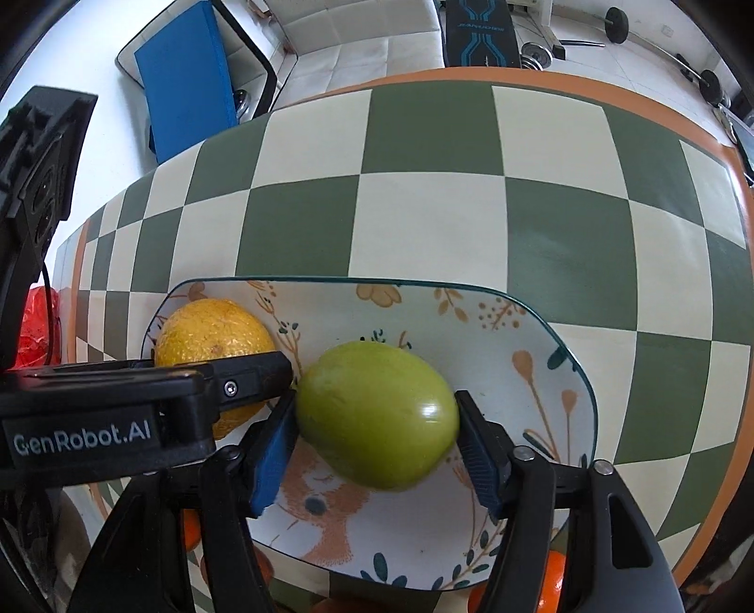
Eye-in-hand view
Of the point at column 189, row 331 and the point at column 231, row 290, the point at column 231, row 290 is lower.
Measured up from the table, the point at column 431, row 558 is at 2 centimeters.
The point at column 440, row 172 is 0 centimeters above the table.
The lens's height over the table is 14 centimeters.
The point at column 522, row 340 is 2 centimeters above the table.
